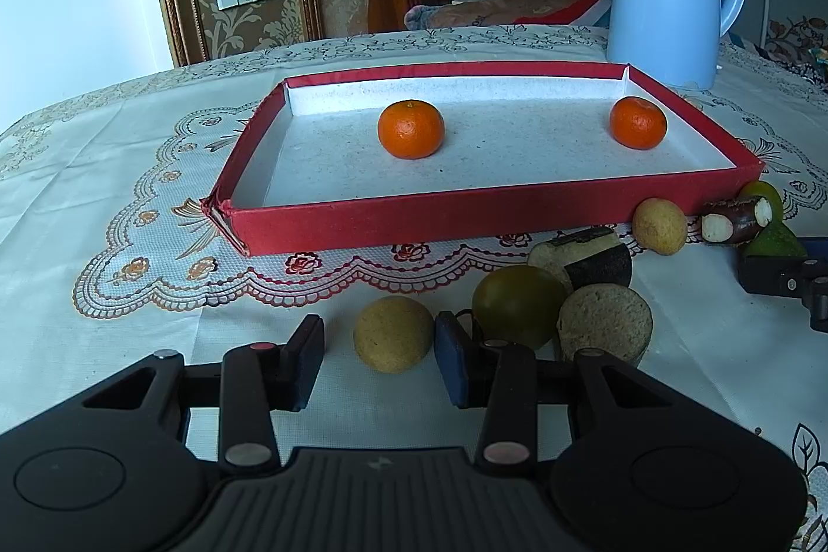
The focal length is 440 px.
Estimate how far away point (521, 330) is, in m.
0.145
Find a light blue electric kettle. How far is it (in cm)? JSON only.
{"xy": [669, 23], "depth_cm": 37.7}
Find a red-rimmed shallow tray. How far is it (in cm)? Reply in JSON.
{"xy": [528, 156], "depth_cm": 27.9}
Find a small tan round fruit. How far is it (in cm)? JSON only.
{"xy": [394, 328], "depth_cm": 15.1}
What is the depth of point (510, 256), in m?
0.207
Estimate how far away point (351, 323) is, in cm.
18.0
